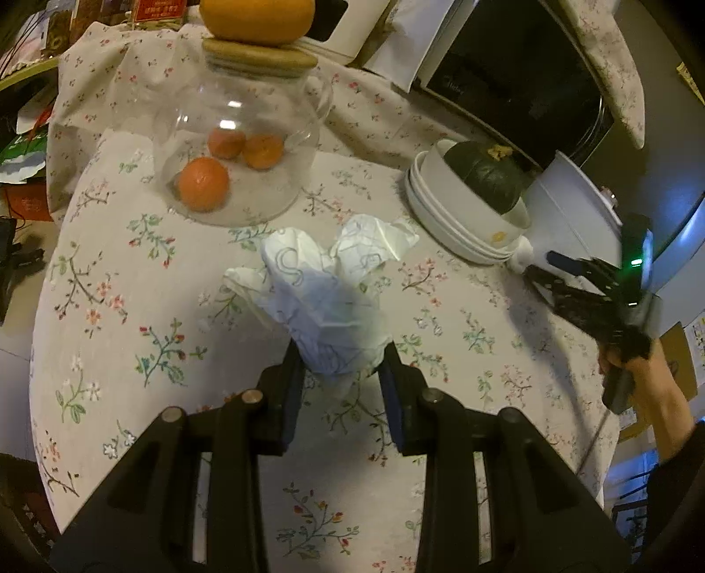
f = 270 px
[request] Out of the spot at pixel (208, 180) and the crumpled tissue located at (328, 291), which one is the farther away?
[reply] the spot at pixel (208, 180)
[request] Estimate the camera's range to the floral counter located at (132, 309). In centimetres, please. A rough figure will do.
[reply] 12 cm
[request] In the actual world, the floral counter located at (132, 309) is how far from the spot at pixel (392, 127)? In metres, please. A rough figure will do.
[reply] 0.38 m
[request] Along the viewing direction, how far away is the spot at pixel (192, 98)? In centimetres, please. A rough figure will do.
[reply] 12 cm
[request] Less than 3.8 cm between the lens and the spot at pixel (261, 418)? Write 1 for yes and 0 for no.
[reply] 0
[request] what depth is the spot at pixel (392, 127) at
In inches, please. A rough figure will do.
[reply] 13 in
